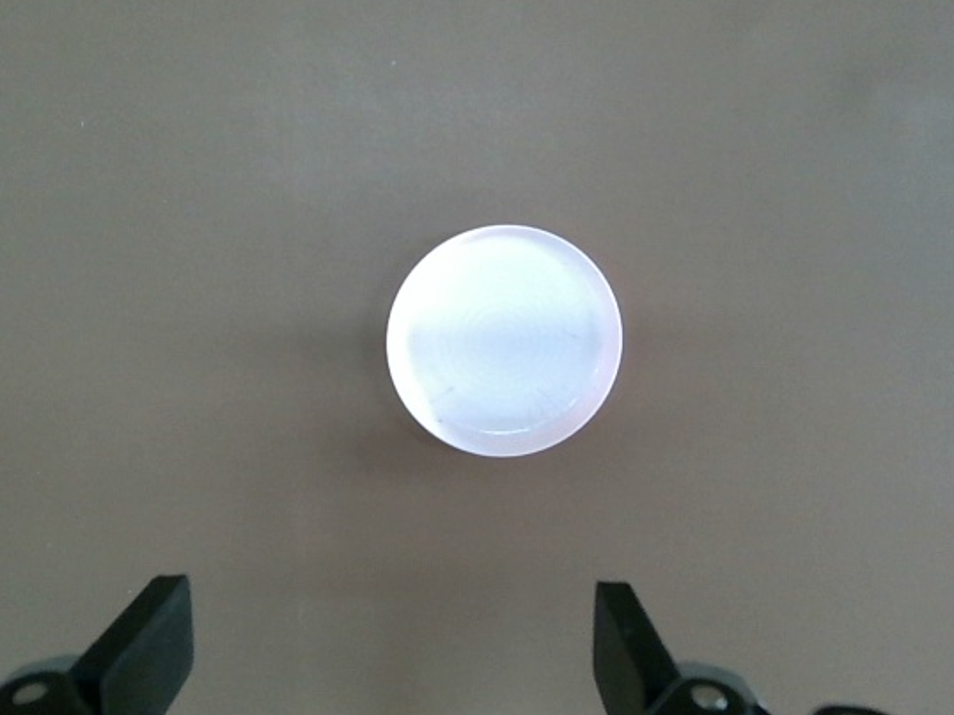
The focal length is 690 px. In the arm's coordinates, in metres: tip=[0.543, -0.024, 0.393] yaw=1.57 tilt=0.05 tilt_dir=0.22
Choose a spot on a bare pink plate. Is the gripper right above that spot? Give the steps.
Bare pink plate: at (506, 343)
Where the gripper would land: (420, 341)
Offset right in the picture ≈ 0.069 m
Offset up in the picture ≈ -0.003 m
Picture right, in the arm's axes = (cos(yaw), sin(yaw)) = (cos(1.57), sin(1.57)) = (0.001, 1.000)
Picture up, in the arm's axes = (-sin(yaw), cos(yaw)) = (-1.000, 0.001)
Move = offset right * picture right + offset up * picture up = 0.069 * (0.001, 1.000) + (-0.003) * (-1.000, 0.001) = (0.003, 0.069) m
New position = tip + move = (0.543, -0.024) + (0.003, 0.069) = (0.546, 0.045) m
Length of the move = sqrt(0.003^2 + 0.069^2) = 0.069 m
Lined up (within 0.02 m)? 0.069 >= 0.02, so no
